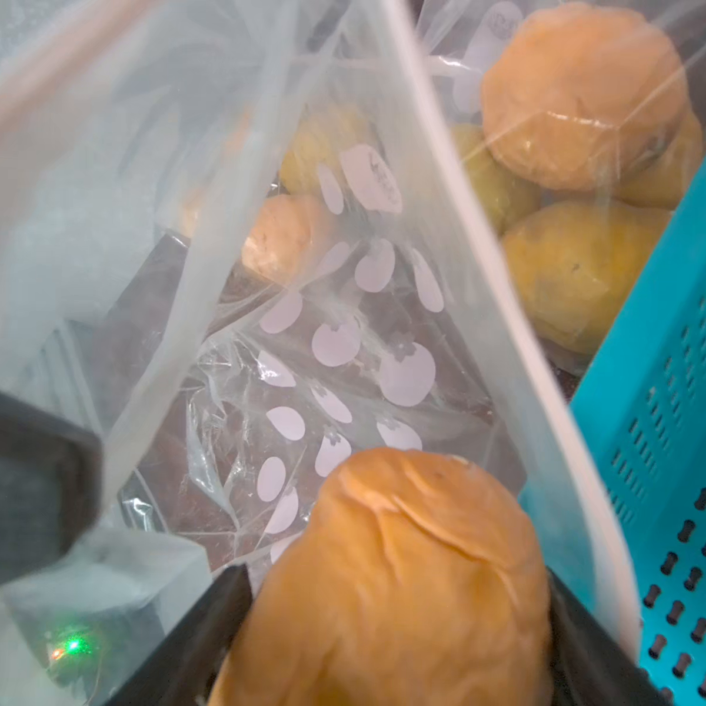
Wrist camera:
Prompt: What lateral and vertical jog brings the TCP onto the line toward the lumpy orange potato? Give it in inches.
Response: Right by 0.1 in, then up by 1.0 in.

